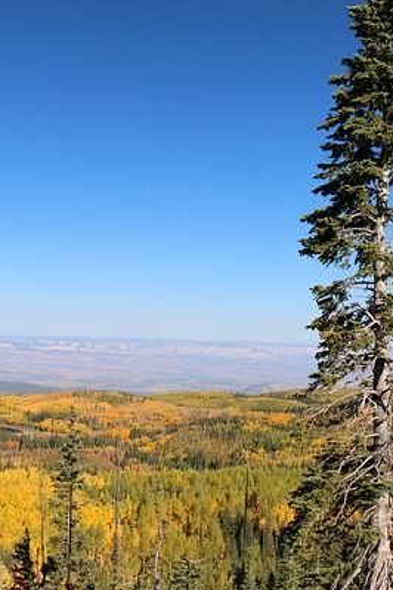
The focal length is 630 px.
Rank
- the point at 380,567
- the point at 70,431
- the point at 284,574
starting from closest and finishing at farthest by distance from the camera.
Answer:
the point at 380,567 → the point at 70,431 → the point at 284,574

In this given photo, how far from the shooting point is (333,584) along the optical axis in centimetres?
1381

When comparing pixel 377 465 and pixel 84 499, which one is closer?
pixel 377 465

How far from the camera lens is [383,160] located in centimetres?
1521

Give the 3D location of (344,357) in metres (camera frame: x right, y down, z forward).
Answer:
(3.39, 1.46, 14.78)

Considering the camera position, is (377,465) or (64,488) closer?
(377,465)

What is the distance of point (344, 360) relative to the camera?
14.8 meters

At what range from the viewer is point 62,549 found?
125ft

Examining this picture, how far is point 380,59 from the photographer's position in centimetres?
1518

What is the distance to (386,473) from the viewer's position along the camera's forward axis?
14.3 m

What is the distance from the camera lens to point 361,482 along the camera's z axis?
552 inches

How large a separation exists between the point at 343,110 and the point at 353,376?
6131 millimetres

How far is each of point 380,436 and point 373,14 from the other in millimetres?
9749

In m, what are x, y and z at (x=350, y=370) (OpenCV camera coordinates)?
(3.52, 1.77, 14.73)

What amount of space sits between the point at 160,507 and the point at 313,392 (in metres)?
62.5

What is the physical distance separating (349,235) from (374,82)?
11.6ft

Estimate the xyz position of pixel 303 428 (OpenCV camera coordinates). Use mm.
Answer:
(2491, 3145, 14835)

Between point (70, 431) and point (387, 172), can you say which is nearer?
point (387, 172)

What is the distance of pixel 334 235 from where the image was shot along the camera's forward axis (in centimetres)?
1490

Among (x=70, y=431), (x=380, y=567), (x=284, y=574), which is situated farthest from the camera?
(x=284, y=574)

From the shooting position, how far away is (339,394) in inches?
588

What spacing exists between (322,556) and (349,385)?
5366 millimetres

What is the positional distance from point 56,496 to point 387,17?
32.0 m
